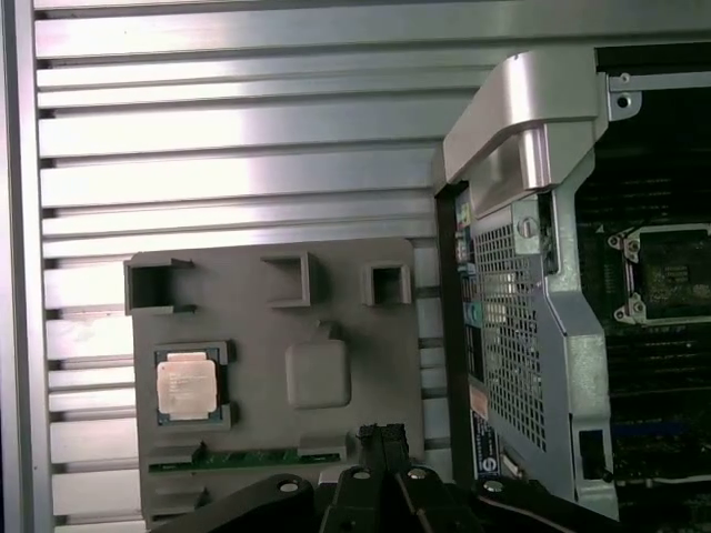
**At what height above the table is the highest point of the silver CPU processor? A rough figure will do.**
about 2 centimeters

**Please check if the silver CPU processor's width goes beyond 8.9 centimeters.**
no

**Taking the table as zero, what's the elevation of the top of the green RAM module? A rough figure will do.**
about 2 centimeters

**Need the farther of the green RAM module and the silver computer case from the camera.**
the green RAM module

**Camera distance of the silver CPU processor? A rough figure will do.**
about 32 centimeters

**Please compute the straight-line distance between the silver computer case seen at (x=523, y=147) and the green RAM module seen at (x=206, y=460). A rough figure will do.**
about 29 centimeters

